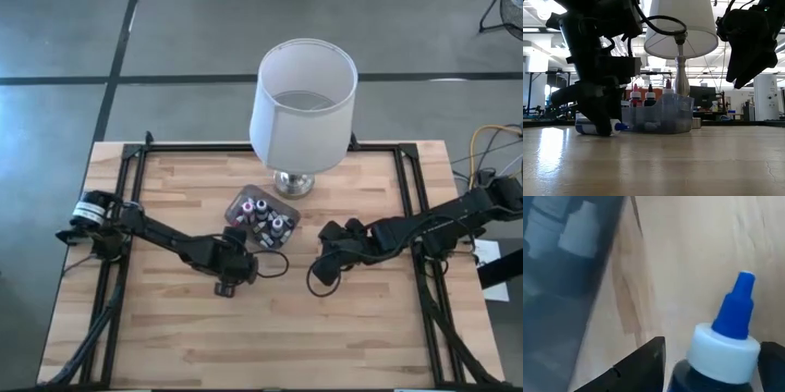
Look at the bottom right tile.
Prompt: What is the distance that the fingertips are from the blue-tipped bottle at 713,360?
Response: 2.1 cm

